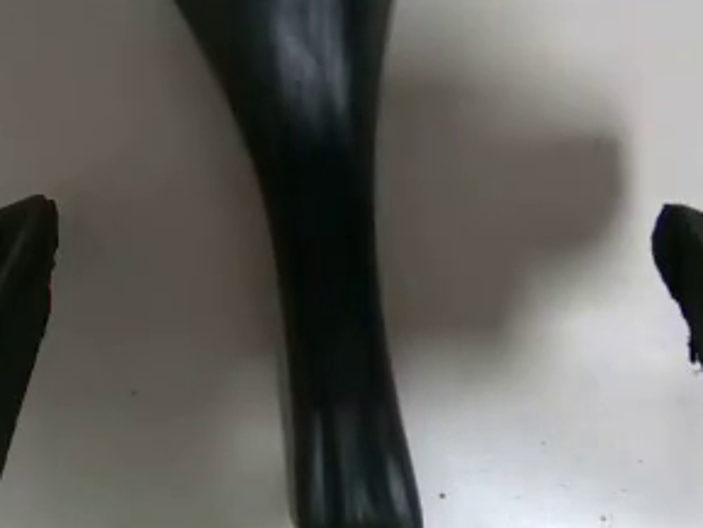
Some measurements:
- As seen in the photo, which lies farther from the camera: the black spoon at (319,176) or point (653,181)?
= point (653,181)
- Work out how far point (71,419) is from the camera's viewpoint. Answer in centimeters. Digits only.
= 14.9
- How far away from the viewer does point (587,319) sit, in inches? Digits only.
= 6.3
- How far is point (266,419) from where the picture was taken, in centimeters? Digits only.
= 15.6
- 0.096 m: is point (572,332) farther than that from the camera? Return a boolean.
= True
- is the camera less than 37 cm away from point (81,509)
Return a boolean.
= True
